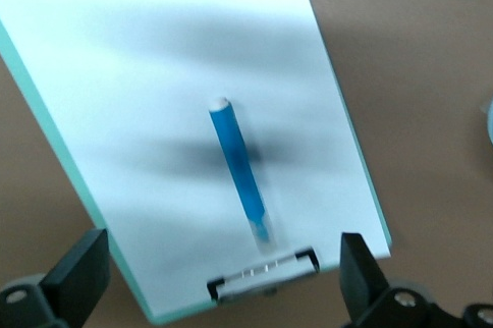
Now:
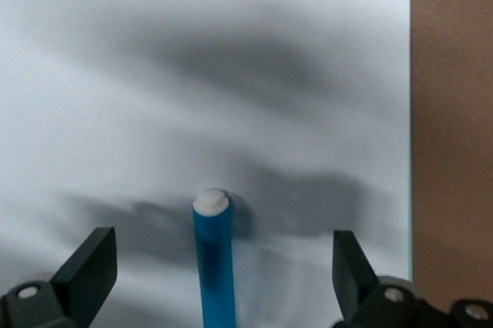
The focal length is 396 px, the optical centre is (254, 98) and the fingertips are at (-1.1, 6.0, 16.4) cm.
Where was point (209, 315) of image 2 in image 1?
[241, 185]
